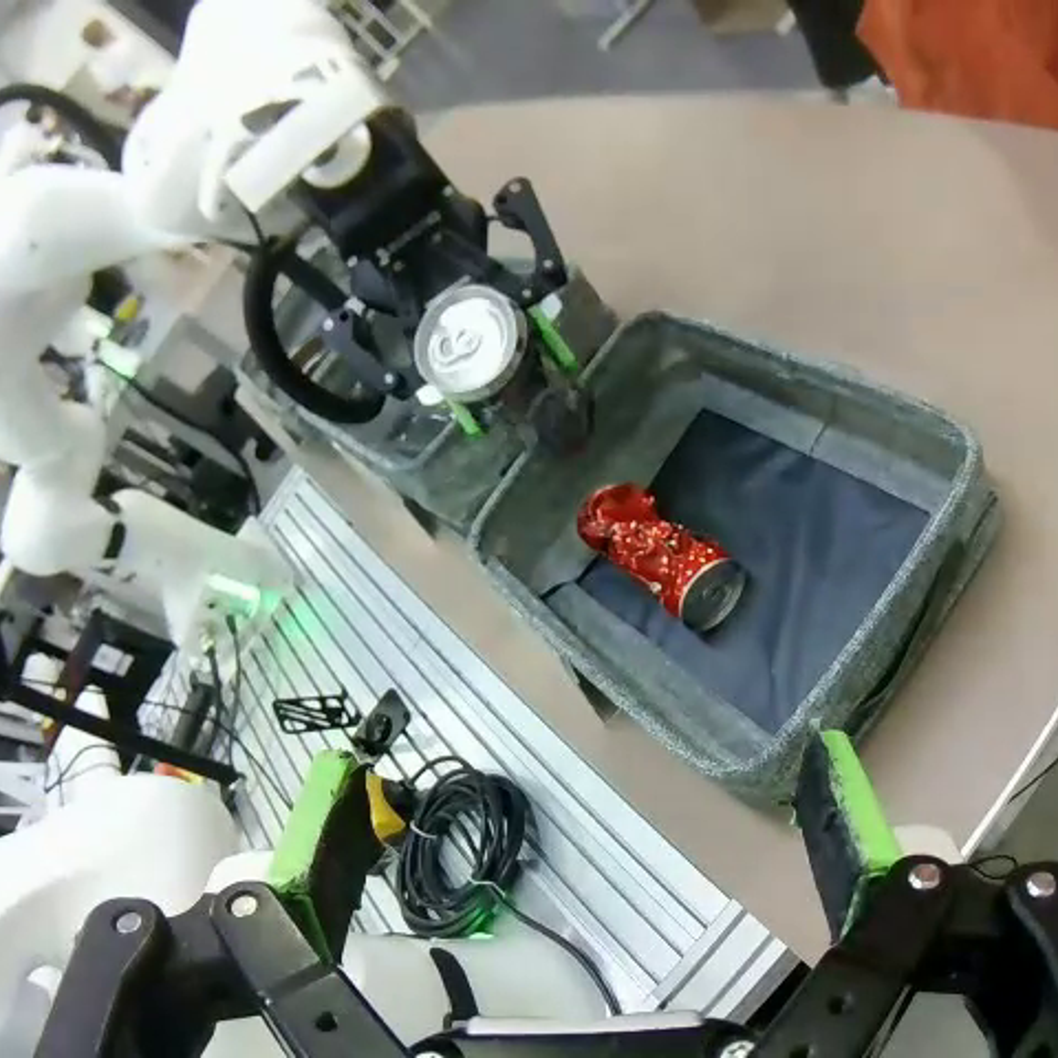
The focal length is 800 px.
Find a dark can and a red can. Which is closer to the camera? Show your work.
Dark can: pixel (474, 336), depth ~ 37.4 cm
Red can: pixel (660, 554), depth ~ 49.7 cm
Comparison: 37.4 < 49.7
Closer to the camera: dark can
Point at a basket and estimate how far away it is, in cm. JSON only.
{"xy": [913, 452], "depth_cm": 44.0}
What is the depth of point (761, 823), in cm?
43.2
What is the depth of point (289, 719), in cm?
79.8
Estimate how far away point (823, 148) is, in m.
0.639
